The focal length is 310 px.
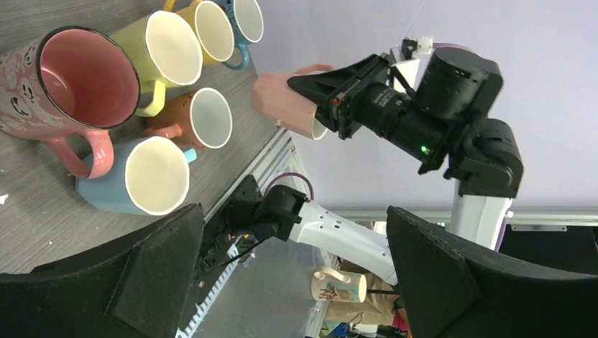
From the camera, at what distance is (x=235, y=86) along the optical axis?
24.96 inches

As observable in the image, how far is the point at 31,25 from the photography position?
324 mm

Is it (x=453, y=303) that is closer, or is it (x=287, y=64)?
(x=453, y=303)

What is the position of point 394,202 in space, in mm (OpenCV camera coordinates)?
(264, 91, 852)

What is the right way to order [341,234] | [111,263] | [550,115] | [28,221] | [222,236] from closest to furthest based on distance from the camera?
1. [111,263]
2. [28,221]
3. [341,234]
4. [222,236]
5. [550,115]

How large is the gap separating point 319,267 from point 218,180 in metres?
0.491

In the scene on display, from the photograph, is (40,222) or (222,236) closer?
(40,222)

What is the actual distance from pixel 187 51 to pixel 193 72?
2.7 cm

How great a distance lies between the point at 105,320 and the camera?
0.072 m

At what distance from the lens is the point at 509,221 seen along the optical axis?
742 millimetres

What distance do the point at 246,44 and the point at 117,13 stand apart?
0.187 metres

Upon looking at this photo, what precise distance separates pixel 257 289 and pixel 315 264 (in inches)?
11.97

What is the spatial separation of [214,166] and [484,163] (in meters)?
0.425

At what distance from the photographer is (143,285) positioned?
0.090 m

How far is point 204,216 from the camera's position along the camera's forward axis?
537 mm

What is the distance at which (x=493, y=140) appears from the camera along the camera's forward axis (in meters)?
0.328

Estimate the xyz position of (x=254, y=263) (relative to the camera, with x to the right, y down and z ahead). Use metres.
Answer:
(-0.095, 0.200, 0.658)

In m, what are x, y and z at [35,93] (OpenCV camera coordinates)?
(-0.203, -0.058, 0.237)

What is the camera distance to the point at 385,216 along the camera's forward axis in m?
0.866

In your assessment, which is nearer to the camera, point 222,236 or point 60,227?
point 60,227

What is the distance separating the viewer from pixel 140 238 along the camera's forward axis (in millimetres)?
96

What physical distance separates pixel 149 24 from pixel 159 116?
0.386 feet

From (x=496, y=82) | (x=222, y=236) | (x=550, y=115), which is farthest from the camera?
(x=550, y=115)
